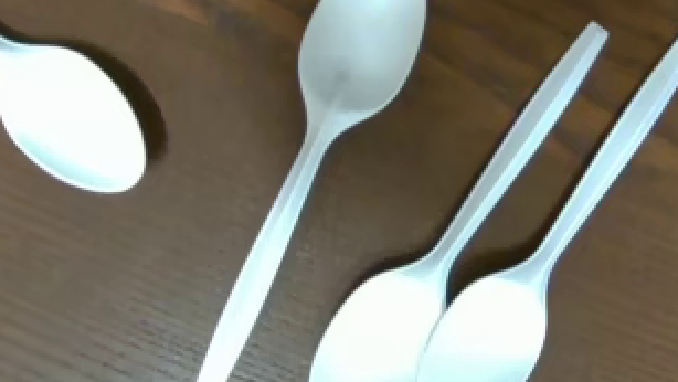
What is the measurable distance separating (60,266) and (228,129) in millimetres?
75

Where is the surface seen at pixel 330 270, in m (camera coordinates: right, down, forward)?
(-0.003, 0.027, 0.248)

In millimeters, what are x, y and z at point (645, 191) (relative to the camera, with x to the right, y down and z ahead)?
(108, 0, 249)

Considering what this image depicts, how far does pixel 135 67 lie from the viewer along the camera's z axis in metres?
0.250

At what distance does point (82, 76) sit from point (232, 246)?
0.075 metres

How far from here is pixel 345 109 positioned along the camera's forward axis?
0.788ft

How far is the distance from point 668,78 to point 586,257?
2.71 inches

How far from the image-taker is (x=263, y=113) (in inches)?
9.83

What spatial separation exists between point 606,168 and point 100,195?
0.576 feet

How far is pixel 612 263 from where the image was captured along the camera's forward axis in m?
0.248

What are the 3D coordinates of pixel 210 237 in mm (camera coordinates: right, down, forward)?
(-44, 16, 249)

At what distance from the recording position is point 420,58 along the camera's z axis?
250 millimetres

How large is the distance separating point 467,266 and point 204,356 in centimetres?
9.6

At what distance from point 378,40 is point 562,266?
100 mm

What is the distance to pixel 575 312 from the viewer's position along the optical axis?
0.813 ft

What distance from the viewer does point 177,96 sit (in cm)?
25.0

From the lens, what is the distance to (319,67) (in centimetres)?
24.0

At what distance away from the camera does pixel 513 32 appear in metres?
0.250
